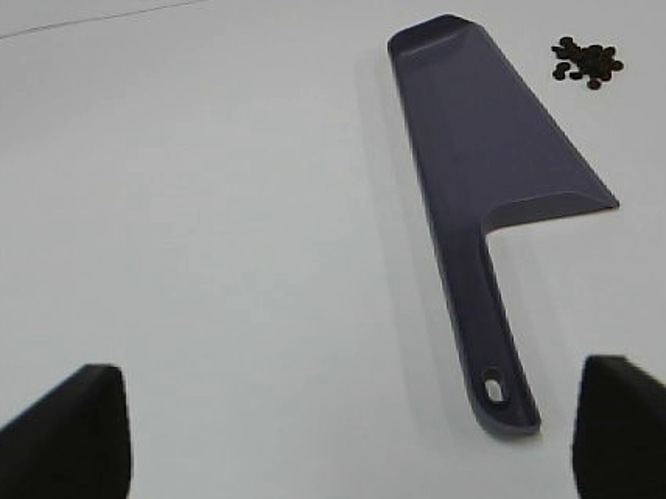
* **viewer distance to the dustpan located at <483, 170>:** 0.48 meters
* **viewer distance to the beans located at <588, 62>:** 0.54 meters
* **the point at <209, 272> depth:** 0.47 meters
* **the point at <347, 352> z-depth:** 0.42 meters
